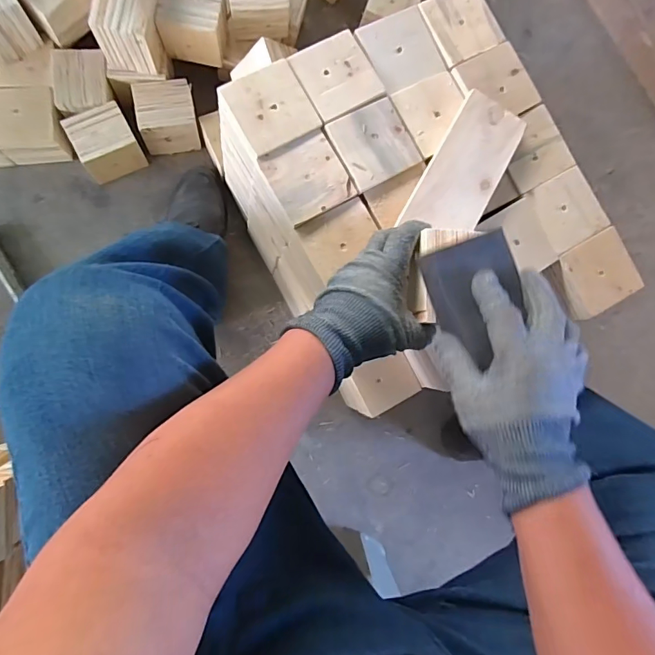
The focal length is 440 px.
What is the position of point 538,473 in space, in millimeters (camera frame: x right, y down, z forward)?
(154, 106, 331)

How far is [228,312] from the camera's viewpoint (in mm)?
795

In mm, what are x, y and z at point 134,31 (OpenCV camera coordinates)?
(-279, -428, 622)

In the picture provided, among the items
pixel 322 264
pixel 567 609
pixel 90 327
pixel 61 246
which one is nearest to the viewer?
pixel 90 327

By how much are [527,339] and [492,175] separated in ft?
0.898

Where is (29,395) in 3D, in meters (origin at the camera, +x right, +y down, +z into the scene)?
(-0.187, 0.042, 0.273)

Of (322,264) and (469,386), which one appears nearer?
(469,386)

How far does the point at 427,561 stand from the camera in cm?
82.5

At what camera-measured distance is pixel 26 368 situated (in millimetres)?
273

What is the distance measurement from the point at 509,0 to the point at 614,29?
0.248 metres

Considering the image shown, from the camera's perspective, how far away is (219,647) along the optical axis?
306mm

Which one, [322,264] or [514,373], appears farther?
[322,264]

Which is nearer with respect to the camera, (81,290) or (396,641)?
(81,290)

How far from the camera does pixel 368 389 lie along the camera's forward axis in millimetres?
675

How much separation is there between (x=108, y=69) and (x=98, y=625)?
0.801 meters

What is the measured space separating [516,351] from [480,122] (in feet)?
1.105

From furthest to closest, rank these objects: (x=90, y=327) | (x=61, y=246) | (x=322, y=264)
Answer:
(x=61, y=246)
(x=322, y=264)
(x=90, y=327)

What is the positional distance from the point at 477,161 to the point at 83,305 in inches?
18.38

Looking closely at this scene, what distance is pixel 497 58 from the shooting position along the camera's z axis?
574 millimetres

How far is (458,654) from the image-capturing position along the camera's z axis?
404 mm

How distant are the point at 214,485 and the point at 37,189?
2.447ft

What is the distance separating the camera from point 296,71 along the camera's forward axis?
52.2 centimetres

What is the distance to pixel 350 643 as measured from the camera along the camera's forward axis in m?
0.338
